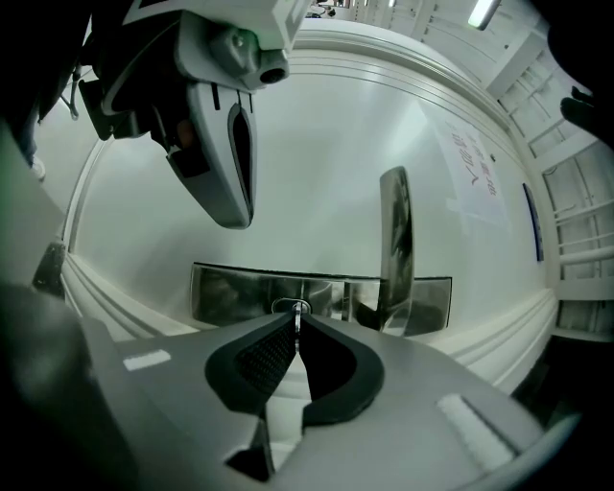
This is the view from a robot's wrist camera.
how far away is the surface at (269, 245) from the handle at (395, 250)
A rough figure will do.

122 millimeters

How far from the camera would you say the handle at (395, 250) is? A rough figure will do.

90 millimeters

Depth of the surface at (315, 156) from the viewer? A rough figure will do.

175 millimeters

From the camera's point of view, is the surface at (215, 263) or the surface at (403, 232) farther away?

the surface at (215, 263)

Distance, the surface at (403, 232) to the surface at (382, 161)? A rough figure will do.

144 millimeters

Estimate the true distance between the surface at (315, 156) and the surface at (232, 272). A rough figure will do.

176 millimeters

